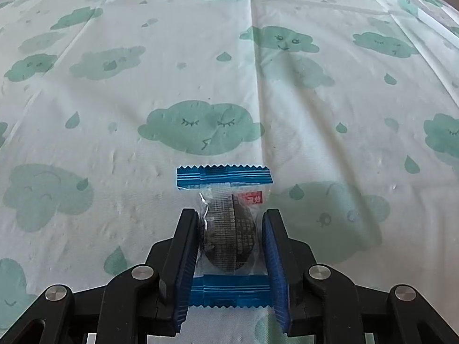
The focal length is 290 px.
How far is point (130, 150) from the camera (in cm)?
16.0
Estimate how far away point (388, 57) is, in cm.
22.3
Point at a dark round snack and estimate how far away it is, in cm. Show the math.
Location: (228, 241)
Edges: (204, 229), (256, 237)
Apparent size = sqrt((256 - 204)^2 + (237 - 229)^2) = 53 px
True size: about 2.1 cm
Depth = focal length * true size / apparent size = 290 * 2.1 / 53 = 11.5 cm
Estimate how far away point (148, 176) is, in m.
0.15
